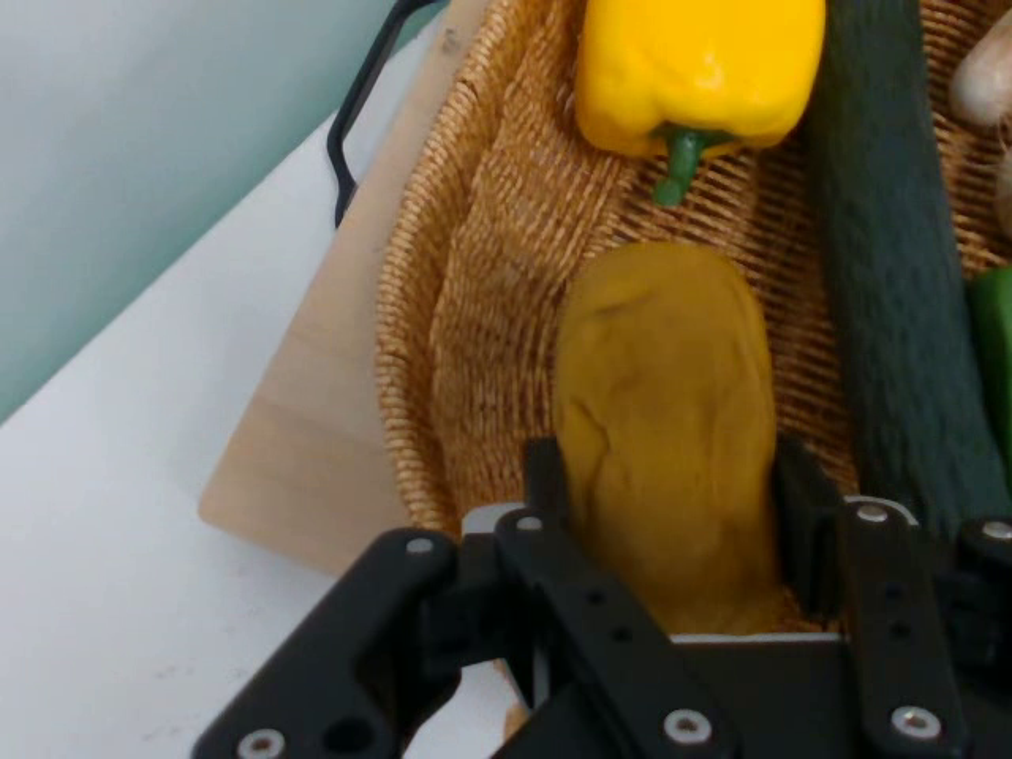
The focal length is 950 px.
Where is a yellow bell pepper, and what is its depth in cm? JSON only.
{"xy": [696, 65], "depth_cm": 27.3}
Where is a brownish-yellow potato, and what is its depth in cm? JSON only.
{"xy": [664, 415], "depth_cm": 17.4}
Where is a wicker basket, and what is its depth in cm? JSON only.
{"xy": [460, 302], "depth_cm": 29.1}
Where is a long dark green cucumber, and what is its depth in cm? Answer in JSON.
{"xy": [894, 255], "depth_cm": 26.7}
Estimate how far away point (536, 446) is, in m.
0.184
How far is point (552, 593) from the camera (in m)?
0.119
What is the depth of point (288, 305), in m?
0.350
